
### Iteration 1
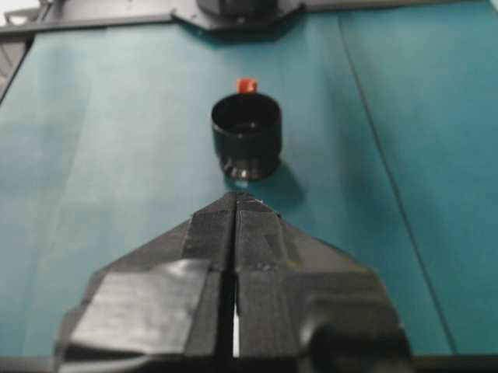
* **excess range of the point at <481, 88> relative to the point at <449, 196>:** 12 centimetres
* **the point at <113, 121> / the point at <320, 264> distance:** 55 centimetres
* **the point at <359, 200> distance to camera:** 48 centimetres

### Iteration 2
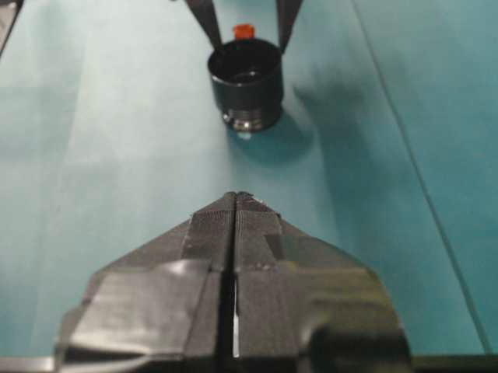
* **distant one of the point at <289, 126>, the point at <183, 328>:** the point at <289, 126>
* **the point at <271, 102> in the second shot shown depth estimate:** 46 centimetres
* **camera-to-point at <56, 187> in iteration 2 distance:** 47 centimetres
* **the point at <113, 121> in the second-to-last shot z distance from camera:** 58 centimetres
